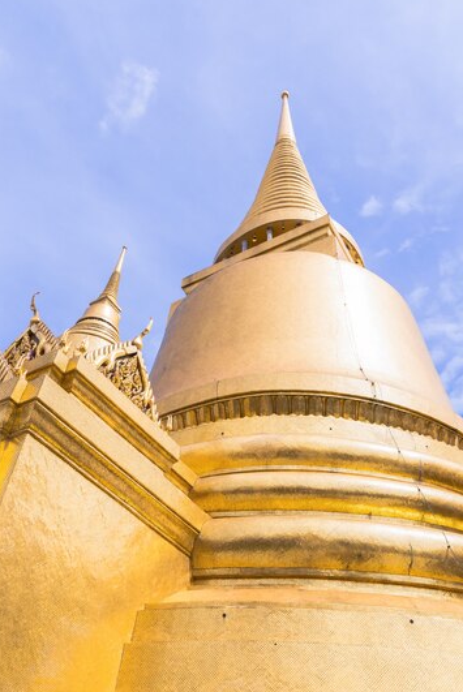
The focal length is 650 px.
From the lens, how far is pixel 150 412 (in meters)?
3.83

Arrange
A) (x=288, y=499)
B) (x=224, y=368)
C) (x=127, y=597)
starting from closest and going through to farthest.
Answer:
(x=127, y=597) → (x=288, y=499) → (x=224, y=368)

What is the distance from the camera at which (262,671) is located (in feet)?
8.78

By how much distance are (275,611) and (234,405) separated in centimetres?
175

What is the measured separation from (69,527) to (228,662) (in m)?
0.87

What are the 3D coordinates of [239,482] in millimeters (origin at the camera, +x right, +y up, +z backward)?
(45, -774, -3723)

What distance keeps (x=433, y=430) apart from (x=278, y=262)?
212 centimetres

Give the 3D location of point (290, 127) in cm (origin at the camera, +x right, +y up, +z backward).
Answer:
(110, 410, -1211)

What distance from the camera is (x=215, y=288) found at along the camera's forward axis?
595 cm

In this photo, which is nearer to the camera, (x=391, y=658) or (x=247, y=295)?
(x=391, y=658)

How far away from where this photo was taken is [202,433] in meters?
4.38

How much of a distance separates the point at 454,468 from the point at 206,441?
1566 millimetres

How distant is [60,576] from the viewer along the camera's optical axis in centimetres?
273

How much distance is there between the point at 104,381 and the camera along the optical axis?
336cm

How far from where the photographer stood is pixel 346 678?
2625 millimetres

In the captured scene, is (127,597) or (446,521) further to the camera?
(446,521)

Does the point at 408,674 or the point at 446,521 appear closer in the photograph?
the point at 408,674

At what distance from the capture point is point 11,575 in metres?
2.52

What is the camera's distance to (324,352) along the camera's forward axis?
478cm

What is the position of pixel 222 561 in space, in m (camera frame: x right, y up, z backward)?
(-0.05, -1.11, -3.42)

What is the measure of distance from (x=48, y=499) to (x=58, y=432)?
30cm

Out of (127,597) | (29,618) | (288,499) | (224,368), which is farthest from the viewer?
(224,368)

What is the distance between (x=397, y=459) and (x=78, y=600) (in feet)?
6.67
